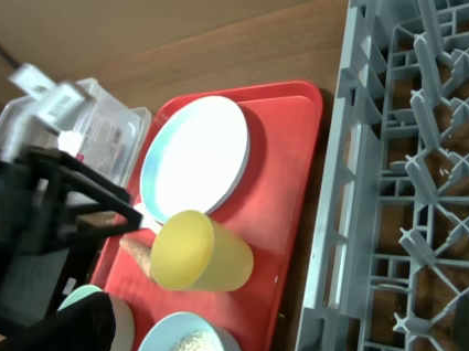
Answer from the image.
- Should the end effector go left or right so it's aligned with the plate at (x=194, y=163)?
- Left.
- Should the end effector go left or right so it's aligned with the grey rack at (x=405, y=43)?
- Right.
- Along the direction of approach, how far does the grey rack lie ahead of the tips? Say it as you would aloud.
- Thirty-four centimetres.
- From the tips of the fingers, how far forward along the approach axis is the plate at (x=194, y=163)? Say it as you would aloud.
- Thirty-eight centimetres.
